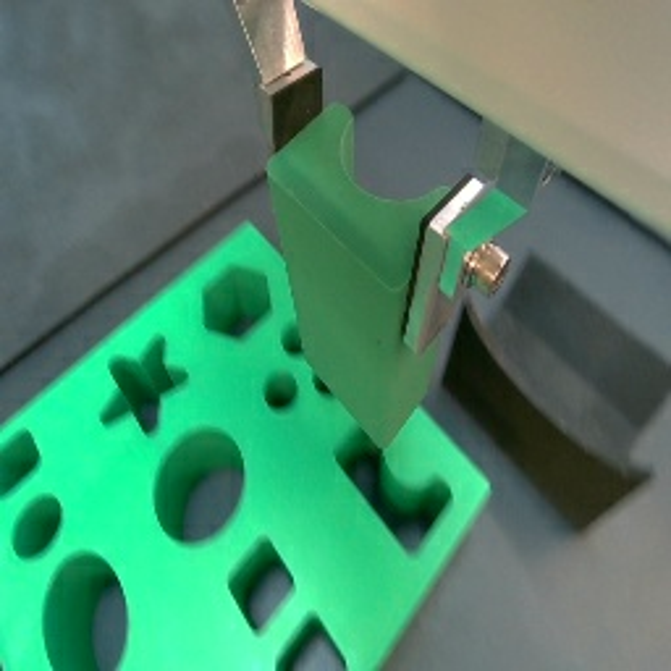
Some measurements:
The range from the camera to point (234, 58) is 15.7 in.
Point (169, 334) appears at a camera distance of 11.3 in.
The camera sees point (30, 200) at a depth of 12.8 in.
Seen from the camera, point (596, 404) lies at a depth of 11.8 in.
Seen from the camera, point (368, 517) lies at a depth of 9.0 in.
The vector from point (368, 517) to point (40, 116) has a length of 13.2 in.
